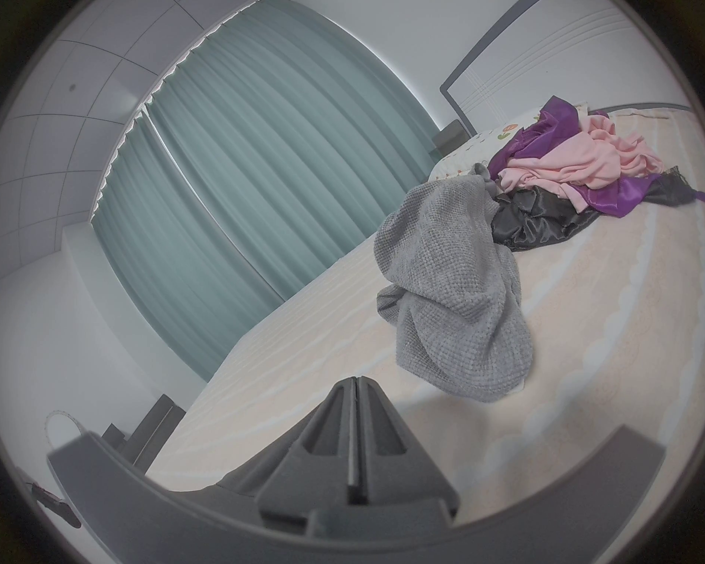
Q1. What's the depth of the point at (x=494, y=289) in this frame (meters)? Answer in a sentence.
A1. Relative to the camera, the point at (x=494, y=289) sits at a depth of 0.10 m.

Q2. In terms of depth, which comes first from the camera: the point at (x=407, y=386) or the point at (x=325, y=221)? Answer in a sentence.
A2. In the depth comparison of the point at (x=407, y=386) and the point at (x=325, y=221), the closer one is the point at (x=407, y=386).

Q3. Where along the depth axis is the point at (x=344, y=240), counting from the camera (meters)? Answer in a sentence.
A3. From the viewpoint of this photo, the point at (x=344, y=240) is 1.32 m away.

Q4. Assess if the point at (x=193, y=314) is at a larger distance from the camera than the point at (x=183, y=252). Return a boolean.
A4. True

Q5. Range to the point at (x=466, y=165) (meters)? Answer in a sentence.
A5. The point at (x=466, y=165) is at a depth of 0.57 m.

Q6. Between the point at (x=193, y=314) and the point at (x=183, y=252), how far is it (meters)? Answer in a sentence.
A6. From the point at (x=183, y=252) to the point at (x=193, y=314) it is 0.61 m.

